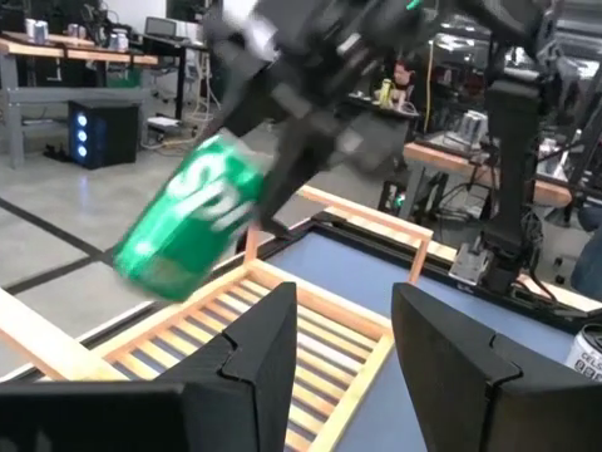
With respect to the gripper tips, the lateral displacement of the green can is three inches left.
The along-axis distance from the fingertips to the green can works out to six inches.
